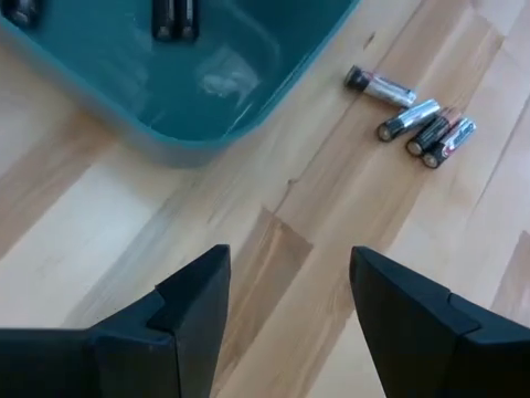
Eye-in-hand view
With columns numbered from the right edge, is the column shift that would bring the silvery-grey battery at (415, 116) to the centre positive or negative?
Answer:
Positive
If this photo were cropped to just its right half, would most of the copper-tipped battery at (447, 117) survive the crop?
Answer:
Yes
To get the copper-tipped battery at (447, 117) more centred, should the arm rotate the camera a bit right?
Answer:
Yes
